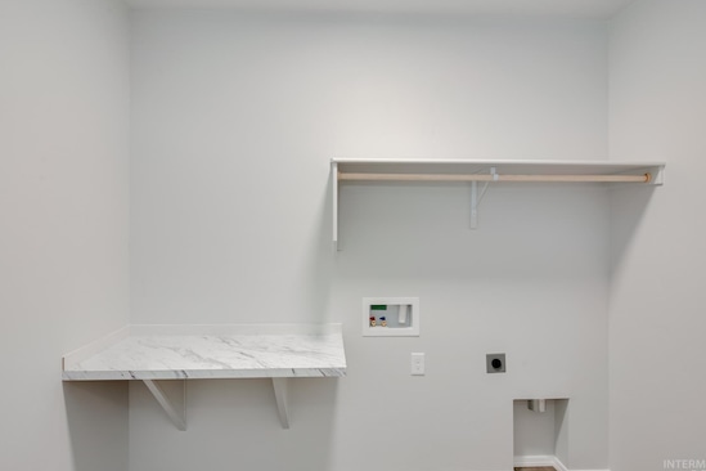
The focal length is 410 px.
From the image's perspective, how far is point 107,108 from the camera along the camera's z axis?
6.15ft

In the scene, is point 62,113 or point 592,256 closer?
point 62,113

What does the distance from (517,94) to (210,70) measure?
1.65 metres

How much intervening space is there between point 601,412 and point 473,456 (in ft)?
2.41

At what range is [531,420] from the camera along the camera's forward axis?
2.31m

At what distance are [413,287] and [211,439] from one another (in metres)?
1.32

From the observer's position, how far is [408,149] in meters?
2.16

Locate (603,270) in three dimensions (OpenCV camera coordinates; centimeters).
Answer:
(137, 19, 225)

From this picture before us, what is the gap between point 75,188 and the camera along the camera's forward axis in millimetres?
1636

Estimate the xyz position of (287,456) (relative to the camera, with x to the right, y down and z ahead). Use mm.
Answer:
(-345, 1155, 2132)

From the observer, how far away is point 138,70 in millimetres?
2082

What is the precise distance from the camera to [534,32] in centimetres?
221

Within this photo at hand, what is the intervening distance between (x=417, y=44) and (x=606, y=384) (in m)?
2.10

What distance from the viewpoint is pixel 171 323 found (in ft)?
6.84

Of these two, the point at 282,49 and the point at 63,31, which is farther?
the point at 282,49

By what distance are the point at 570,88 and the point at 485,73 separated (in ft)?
1.55

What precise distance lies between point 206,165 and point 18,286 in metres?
1.01

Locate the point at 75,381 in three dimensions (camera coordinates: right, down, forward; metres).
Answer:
(-1.11, 0.58, 1.61)

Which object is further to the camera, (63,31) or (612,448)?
(612,448)

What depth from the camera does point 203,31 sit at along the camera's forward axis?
210 centimetres

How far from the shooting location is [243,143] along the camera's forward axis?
6.94 feet
